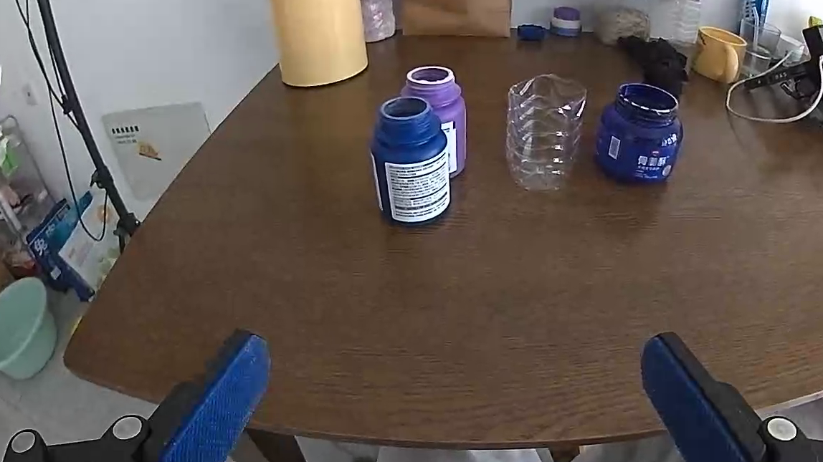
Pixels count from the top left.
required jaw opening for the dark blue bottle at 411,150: 0.06 m.
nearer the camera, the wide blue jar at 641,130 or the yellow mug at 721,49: The wide blue jar.
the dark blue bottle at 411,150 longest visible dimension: 0.10 m.
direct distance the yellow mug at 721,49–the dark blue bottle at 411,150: 0.59 m.
